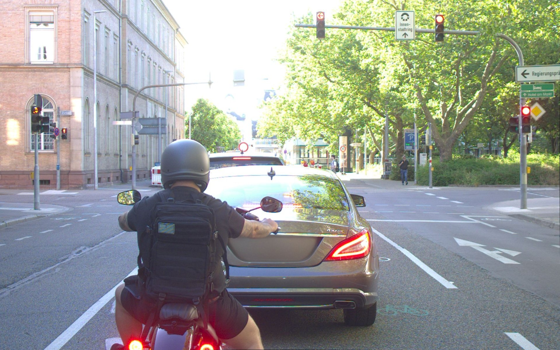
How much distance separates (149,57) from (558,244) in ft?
169

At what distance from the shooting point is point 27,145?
48.4m

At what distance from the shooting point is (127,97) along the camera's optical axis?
60278 mm

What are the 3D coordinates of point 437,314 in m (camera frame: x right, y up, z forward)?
(1.56, -1.39, 9.78)

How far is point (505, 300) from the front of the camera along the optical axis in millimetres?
10891

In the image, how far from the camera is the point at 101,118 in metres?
51.3

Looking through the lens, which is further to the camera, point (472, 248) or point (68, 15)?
point (68, 15)

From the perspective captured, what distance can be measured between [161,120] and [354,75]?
14512mm

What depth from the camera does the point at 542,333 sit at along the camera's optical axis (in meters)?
8.84

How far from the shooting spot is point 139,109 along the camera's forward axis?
6291 cm

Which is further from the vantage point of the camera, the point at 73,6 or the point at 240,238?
the point at 73,6

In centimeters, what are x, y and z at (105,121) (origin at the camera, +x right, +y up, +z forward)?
(-841, 242, 4875)

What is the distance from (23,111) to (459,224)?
29890 millimetres

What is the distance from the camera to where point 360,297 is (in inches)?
312

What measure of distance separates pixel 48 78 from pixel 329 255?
4236 cm

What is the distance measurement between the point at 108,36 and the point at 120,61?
378cm

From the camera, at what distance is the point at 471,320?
9.48 metres

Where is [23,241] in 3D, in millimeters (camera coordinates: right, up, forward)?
(-4826, -1307, 18930)

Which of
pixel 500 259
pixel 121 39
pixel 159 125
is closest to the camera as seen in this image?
pixel 500 259

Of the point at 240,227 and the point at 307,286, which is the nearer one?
the point at 240,227

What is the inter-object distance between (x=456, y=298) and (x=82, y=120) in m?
39.3

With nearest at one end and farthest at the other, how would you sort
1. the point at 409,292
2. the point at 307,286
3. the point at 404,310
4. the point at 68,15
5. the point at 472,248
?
the point at 307,286 → the point at 404,310 → the point at 409,292 → the point at 472,248 → the point at 68,15

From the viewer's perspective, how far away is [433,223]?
78.0 feet
